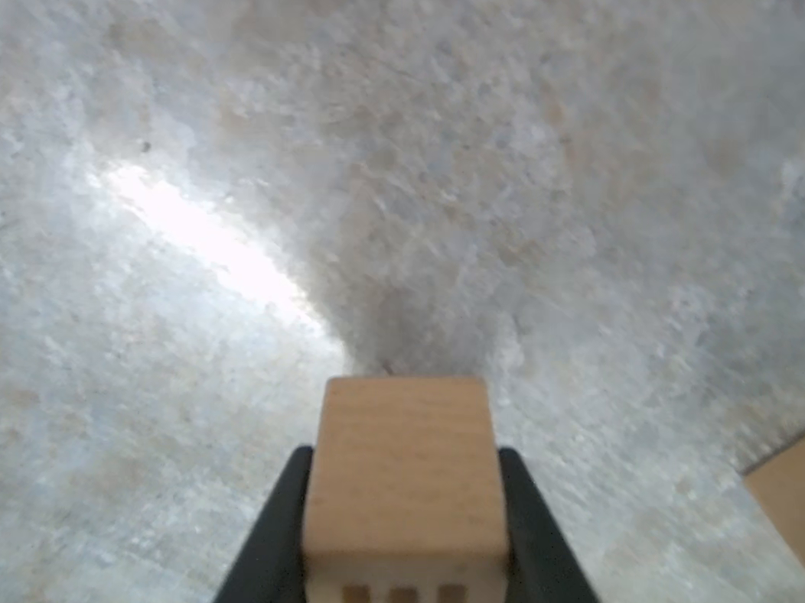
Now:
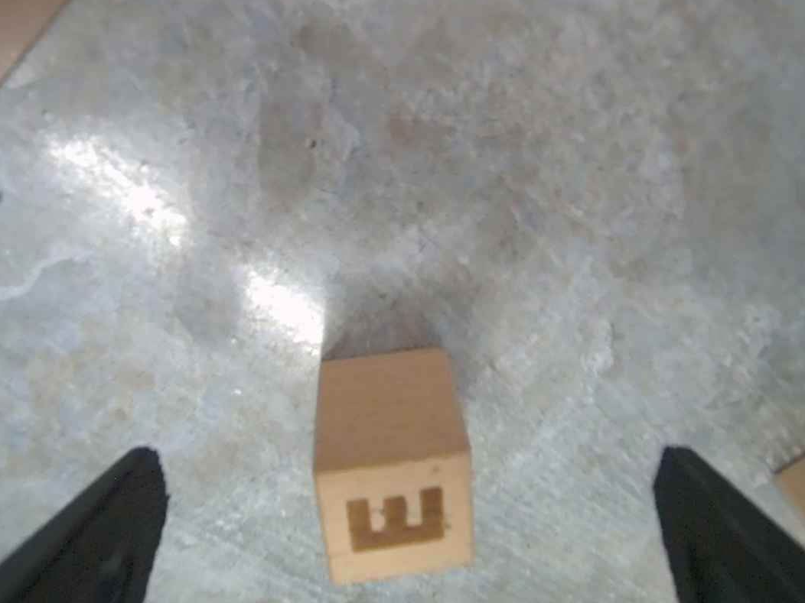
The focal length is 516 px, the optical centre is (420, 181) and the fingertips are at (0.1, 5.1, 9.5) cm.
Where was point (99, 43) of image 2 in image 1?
out of view
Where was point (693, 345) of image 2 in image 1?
[615, 335]
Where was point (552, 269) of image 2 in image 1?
[433, 261]
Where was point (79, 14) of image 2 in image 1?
out of view
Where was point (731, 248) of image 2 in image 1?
[638, 224]
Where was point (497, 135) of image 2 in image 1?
[341, 120]
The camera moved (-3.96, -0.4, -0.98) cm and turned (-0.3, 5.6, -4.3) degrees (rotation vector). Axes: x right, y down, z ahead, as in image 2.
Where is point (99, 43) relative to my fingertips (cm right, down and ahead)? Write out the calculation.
Match in image 1: out of view, so can't triangulate
Depth ≈ 9.2 cm
Right of the camera ≈ -5.7 cm
Down from the camera ≈ -2.3 cm
From the fingertips = (right, down, depth) − fingertips = (-5.7, -2.3, 9.2) − (0.1, 5.1, 9.5) = (-5.8, -7.4, -0.3) cm
Between the fingers? no
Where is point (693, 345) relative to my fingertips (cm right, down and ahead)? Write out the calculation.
Match in image 1: (615, 335)
Lens distortion: small
With the camera's turn undone = (615, 335) rotated by (0.3, -5.6, 4.3) degrees = (548, 339)
Parallax in x = 548 − 693 = -145 px
Pixels from centre = 548 − 420 = 128 px
Depth = (focal length × move right − pixels from centre × move ahead) / parallax = (516 × (-3.96) − 128 × (-0.98)) / (-145) = (-2043.36 − (-125.44)) / (-145) = -1917.92 / (-145) = 13.2 cm
Right of the camera ≈ 7.0 cm
Down from the camera ≈ 3.9 cm
From the fingertips = (right, down, depth) − fingertips = (7.0, 3.9, 13.2) − (0.1, 5.1, 9.5) = (6.9, -1.2, 3.7) cm
Between the fingers? no
